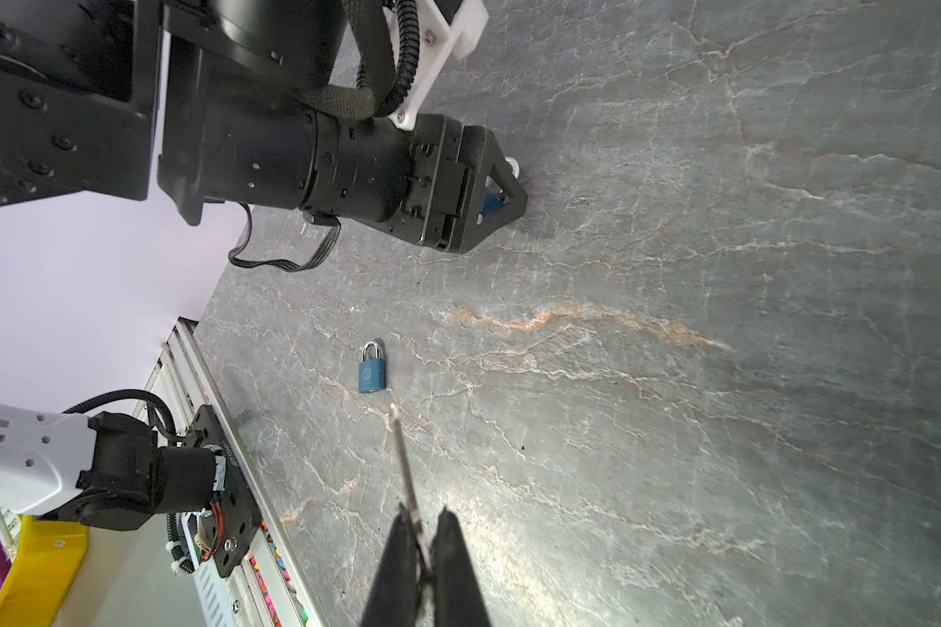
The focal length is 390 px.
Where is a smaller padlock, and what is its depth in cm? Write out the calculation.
Location: (370, 379)
Edge pixels: (372, 340), (372, 391)
Size in the image = 391 − 340 = 51 px
True size ≈ 4.7 cm
Distance from the camera = focal length × true size ÷ size in the image = 390 × 4.7 ÷ 51 = 35.9 cm
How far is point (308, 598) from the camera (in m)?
0.322
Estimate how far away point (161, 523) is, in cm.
50.4
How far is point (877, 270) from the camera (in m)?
0.168
